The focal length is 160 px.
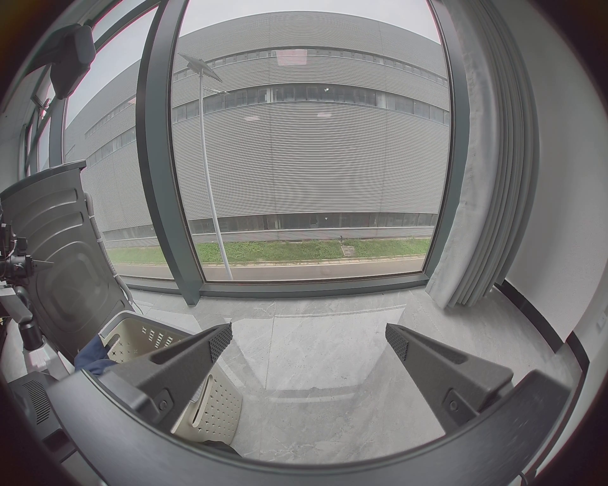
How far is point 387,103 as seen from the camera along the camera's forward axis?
560 mm

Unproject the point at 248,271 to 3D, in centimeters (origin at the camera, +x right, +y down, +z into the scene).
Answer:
(-32.4, 16.4, 91.8)

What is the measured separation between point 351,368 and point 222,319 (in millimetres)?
648

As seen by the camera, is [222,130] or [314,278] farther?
[314,278]

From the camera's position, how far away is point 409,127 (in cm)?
60.6

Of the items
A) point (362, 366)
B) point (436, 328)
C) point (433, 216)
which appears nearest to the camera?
point (362, 366)

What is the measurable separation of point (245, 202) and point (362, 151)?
58.9 cm

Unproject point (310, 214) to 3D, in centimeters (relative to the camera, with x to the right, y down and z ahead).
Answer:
(2.7, -13.7, 78.8)

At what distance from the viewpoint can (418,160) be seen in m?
0.680

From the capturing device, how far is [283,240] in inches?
33.14

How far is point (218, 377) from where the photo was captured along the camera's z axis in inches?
11.69

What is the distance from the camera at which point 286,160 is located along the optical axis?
0.671 m

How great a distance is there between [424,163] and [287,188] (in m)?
0.716

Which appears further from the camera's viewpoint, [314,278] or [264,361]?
[314,278]

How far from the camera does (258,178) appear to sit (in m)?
0.701

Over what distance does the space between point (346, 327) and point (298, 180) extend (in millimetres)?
714

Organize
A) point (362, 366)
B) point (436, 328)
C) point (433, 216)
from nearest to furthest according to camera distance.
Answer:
point (362, 366) < point (436, 328) < point (433, 216)

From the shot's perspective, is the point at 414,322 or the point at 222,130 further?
the point at 414,322

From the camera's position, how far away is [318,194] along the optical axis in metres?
0.745

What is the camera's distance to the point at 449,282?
0.661 meters

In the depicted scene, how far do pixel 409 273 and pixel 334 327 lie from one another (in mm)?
641

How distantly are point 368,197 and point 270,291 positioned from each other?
711mm

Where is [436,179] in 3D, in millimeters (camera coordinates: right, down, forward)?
(722, -348, 720)
